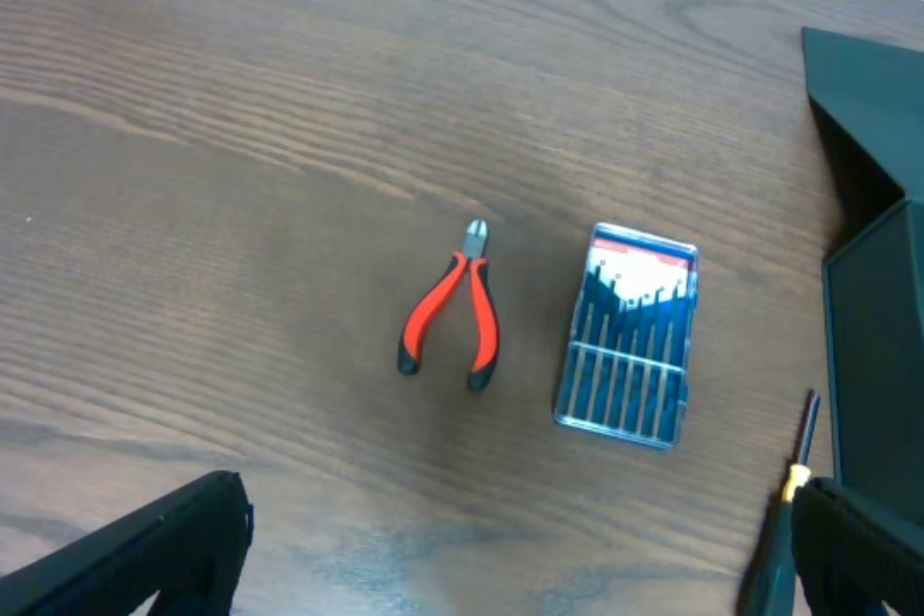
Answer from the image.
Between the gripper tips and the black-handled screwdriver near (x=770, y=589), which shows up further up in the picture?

the gripper tips

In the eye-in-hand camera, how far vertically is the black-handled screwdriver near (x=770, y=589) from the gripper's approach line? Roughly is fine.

7 inches down

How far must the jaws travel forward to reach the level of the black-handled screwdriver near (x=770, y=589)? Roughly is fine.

5 inches

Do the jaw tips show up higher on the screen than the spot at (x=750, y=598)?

yes

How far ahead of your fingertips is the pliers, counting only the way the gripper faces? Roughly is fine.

10 inches

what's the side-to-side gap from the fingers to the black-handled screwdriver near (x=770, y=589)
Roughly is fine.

5 inches right

